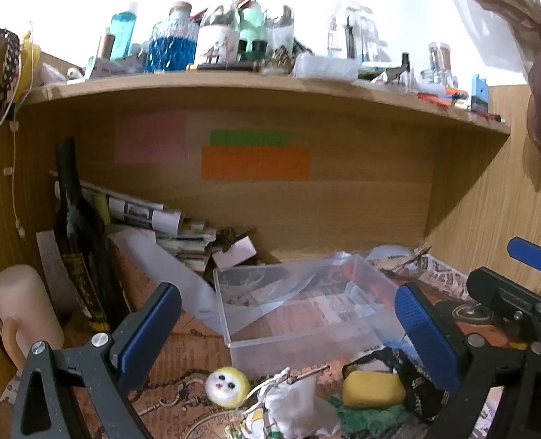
range to the yellow sponge located at [372, 390]: 0.185 metres
depth reading for the white cloth pouch located at [294, 404]: 0.165 metres
the yellow sponge located at [372, 390] distance from the wooden shelf located at [246, 87]: 0.316 metres
distance from the dark wine bottle located at [78, 234] to the white cloth pouch located at [294, 404]: 0.280 metres
sensor-to-dark wine bottle located at [78, 234] distance: 0.237 metres
pixel [137, 37] distance from pixel [279, 372]: 0.619 metres
more remote of pixel [279, 372] and pixel [383, 190]: pixel [383, 190]
